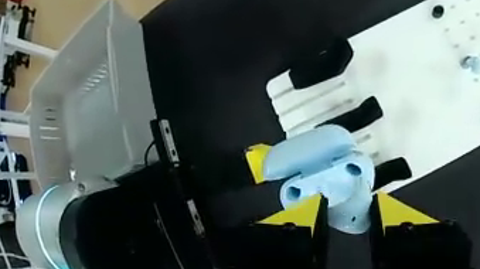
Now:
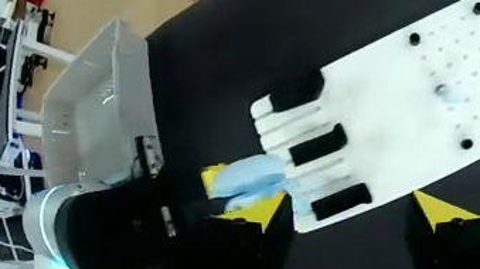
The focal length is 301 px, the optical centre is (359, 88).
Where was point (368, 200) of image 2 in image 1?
[406, 175]
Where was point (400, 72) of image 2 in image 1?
[425, 45]
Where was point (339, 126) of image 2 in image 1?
[371, 99]
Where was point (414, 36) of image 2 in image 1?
[438, 8]
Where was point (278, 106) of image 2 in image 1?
[298, 83]
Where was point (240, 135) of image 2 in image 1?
[257, 115]
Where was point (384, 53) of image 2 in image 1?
[409, 24]
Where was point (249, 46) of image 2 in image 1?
[261, 22]
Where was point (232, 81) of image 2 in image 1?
[243, 59]
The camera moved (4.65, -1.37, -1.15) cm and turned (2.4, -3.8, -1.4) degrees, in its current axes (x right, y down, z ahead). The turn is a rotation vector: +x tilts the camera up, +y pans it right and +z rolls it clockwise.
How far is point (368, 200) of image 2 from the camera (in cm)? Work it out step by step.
Same point in image 1: (406, 175)
Lens distortion: too large to triangulate
Estimated depth ≈ 25.1 cm
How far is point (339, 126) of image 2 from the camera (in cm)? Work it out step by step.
Same point in image 1: (371, 99)
Lens distortion: small
Corrected for the turn = (371, 99) rotated by (-2.4, 3.8, 1.4) degrees = (391, 112)
Shift in x = 391 - 339 = 52 px
Pixels from centre = 391 - 359 = 32 px
Depth = (focal length · move right - pixels from centre · move ahead) / shift = (301 · 4.65 - 32 · (-1.15)) / 52 = (1399.65 - (-36.8)) / 52 = 1436.45 / 52 = 27.6 cm
